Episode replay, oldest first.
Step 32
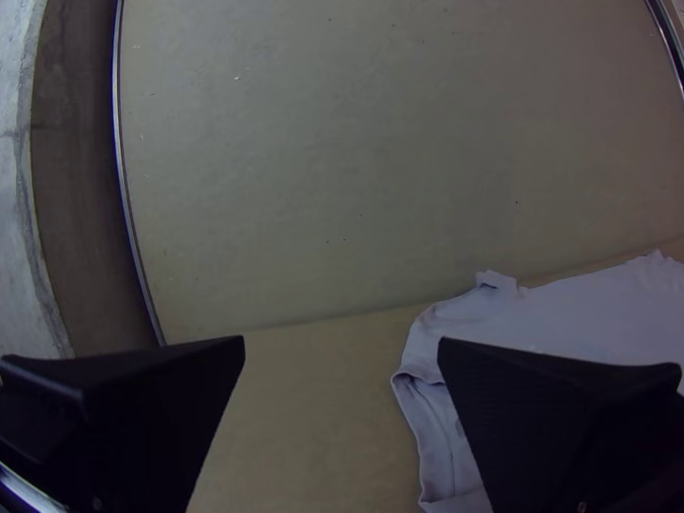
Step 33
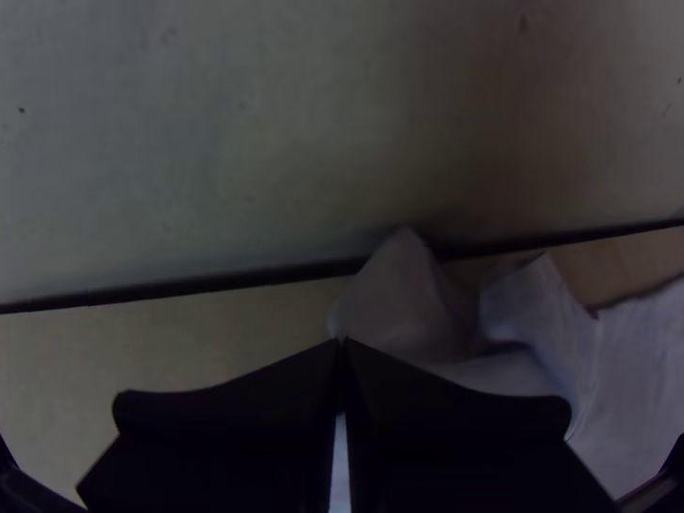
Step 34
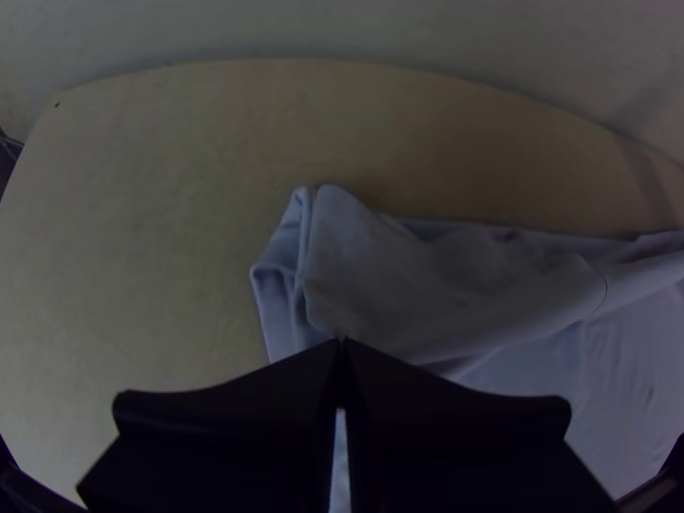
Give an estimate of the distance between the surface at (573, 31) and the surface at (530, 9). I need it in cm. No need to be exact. 7cm.
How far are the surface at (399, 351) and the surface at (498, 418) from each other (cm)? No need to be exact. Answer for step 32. 33cm.
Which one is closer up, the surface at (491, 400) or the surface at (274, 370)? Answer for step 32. The surface at (491, 400).
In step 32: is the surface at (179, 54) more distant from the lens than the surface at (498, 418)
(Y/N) Y.
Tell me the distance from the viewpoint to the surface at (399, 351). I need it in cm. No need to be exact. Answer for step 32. 39cm.
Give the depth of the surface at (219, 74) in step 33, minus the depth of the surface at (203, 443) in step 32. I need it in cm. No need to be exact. 2cm.
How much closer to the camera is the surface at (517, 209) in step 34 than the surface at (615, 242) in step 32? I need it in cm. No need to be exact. 29cm.
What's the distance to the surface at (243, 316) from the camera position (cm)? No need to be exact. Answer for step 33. 18cm.
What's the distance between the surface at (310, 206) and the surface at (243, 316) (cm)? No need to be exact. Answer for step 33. 7cm.
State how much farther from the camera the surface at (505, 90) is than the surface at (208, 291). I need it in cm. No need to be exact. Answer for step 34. 15cm.
